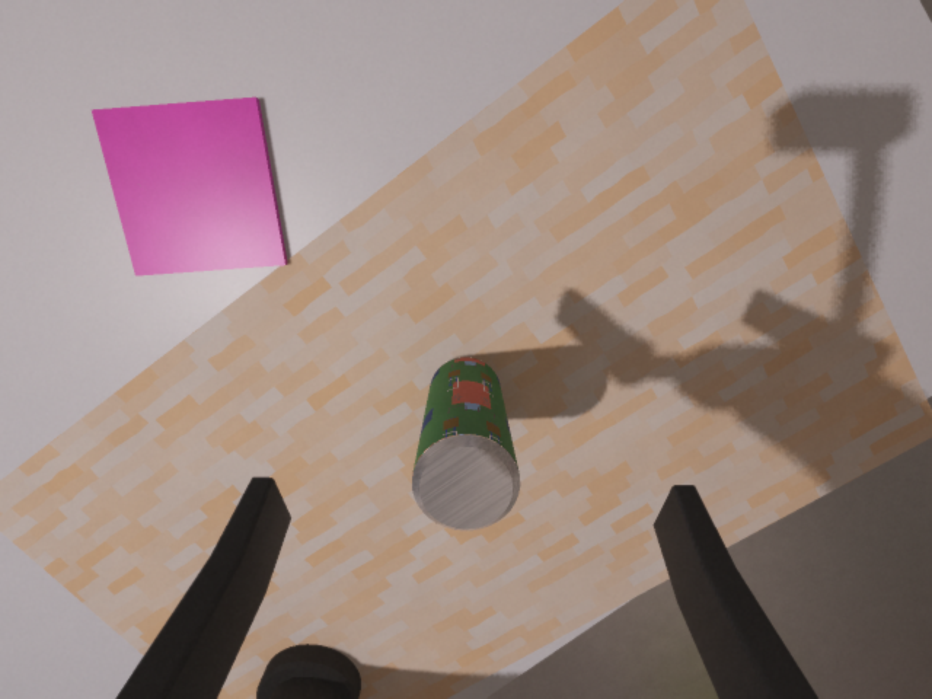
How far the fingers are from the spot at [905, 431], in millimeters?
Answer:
Straight-line range from the fingertips to the spot at [905, 431]: 412 millimeters.
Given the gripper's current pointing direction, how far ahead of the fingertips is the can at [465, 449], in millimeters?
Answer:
Only counting the approach direction, the can at [465, 449] is forward of the fingertip plane by 62 millimeters.
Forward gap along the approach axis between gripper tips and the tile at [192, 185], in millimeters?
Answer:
The gripper's remaining advance to be level with the tile at [192, 185] is 226 millimeters.
